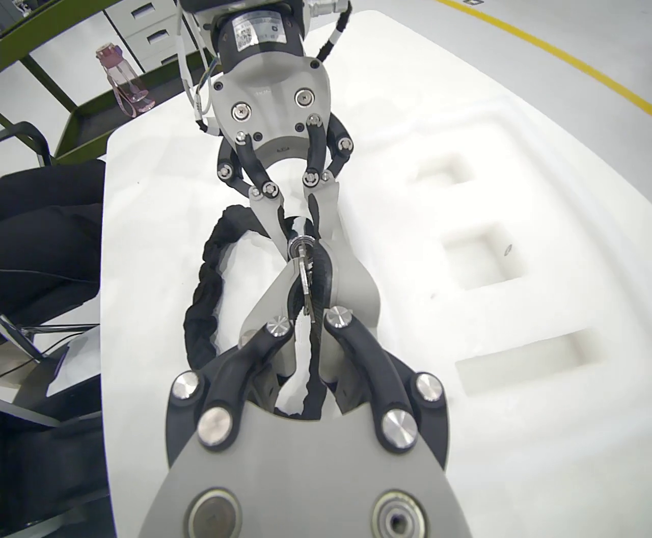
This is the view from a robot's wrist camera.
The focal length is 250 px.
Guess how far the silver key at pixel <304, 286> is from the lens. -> Approximately 0.115 m
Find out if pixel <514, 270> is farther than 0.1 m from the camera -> Yes
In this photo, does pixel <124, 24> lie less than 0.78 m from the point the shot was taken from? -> No
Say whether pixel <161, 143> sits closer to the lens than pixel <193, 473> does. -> No
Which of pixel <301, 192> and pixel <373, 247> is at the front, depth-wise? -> Pixel <373, 247>
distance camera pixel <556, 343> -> Approximately 0.162 m
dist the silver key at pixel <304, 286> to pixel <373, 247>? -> Approximately 0.119 m
